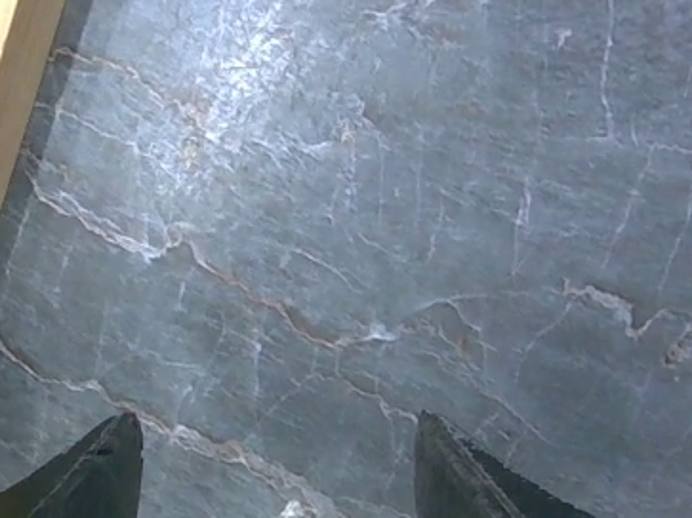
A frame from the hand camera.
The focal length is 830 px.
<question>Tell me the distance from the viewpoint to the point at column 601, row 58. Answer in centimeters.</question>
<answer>around 14.6 centimeters</answer>
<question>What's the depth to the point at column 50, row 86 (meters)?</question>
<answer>around 0.175 meters</answer>
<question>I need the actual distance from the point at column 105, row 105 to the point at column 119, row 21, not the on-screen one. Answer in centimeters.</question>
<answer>around 1.7 centimeters</answer>
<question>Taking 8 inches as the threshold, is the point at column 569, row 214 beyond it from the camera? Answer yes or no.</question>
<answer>no</answer>
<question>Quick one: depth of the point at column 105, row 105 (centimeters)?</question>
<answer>around 17.3 centimeters</answer>
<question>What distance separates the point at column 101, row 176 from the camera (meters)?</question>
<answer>around 0.175 meters</answer>
